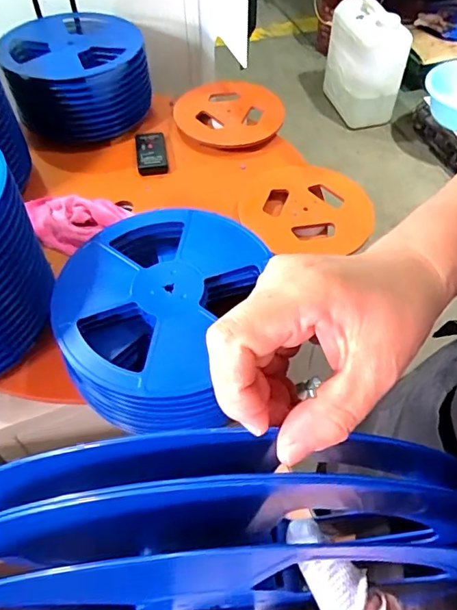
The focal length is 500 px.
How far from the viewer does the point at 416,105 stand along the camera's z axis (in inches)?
73.22

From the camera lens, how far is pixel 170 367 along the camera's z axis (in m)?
0.651

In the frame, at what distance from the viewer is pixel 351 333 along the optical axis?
210 millimetres

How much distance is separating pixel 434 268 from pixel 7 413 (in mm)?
810

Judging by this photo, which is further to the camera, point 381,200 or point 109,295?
point 381,200

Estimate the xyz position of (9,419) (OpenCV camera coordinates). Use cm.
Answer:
(-36.6, 18.7, 87.2)

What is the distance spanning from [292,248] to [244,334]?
783 mm

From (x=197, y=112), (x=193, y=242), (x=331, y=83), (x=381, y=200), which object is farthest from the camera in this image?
(x=331, y=83)

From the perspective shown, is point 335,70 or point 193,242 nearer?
point 193,242

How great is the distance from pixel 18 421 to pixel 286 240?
570 mm

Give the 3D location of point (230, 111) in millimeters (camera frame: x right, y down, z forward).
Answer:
(7, -475, 1177)

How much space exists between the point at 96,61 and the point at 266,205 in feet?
1.612

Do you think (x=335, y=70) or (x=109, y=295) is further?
(x=335, y=70)

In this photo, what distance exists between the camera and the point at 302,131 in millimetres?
1795

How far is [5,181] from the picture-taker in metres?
0.659

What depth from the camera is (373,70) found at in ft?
5.571

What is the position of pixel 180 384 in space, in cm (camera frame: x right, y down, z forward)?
(-6.0, 9.7, 64.1)

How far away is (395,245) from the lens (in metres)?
0.257

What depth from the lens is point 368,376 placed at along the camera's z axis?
208mm

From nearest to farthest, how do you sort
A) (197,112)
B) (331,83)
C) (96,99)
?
1. (96,99)
2. (197,112)
3. (331,83)

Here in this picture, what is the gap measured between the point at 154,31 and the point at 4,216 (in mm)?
897

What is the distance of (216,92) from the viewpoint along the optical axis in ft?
3.989

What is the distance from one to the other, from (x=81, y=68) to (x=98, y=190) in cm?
27.1
